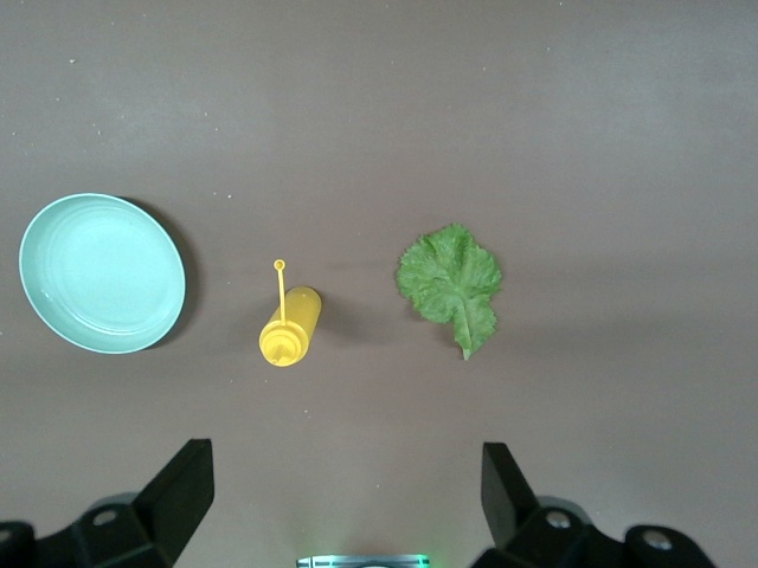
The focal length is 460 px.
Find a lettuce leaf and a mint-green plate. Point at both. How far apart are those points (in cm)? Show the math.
Lettuce leaf: at (448, 275), depth ≈ 55.7 cm
Mint-green plate: at (101, 269), depth ≈ 56.6 cm
Offset in the image plane ≈ 42.9 cm
Depth offset = 56.6 - 55.7 = 0.9 cm
Distance = √(offset in the image plane² + depth offset²) = √(42.9² + 0.9²) = 42.9 cm
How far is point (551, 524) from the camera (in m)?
0.102
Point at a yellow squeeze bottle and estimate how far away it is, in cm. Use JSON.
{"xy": [288, 331], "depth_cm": 43.3}
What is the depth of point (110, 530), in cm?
10.1
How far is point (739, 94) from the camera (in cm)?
51.3
